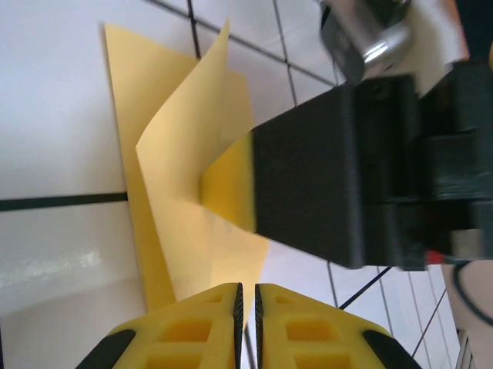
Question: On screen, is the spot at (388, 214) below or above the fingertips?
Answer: above

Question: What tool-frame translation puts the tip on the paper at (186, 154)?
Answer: left: 30 mm, up: 21 mm, forward: 70 mm

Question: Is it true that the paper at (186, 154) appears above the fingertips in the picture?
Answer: yes

